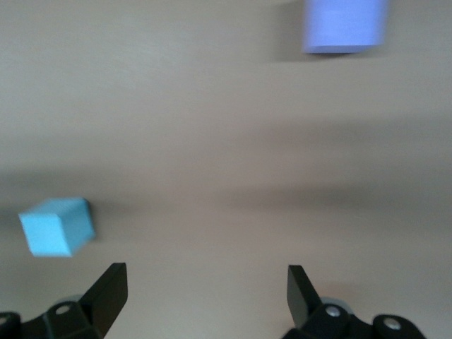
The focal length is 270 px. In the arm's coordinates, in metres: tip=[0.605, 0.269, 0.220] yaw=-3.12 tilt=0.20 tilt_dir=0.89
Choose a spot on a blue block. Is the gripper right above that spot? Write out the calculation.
Blue block: pixel (57, 225)
Going straight down, the gripper lands at: (238, 171)
Offset right in the image ≈ -0.246 m
Offset up in the image ≈ -0.068 m
Image right, in the arm's axes = (cos(yaw), sin(yaw)) = (cos(-3.12), sin(-3.12)) = (-1.000, -0.022)
Image up, in the arm's axes = (-sin(yaw), cos(yaw)) = (0.022, -1.000)
Move = offset right · image right + offset up · image up = -0.246 · (-1.000, -0.022) + (-0.068) · (0.022, -1.000) = (0.245, 0.073) m
Target = tip + move = (0.605, 0.269) + (0.245, 0.073) = (0.850, 0.342) m
Distance to move = √(0.245² + 0.073²) = 0.256 m
Lined up (within 0.02 m)? 0.256 ≥ 0.02, so no
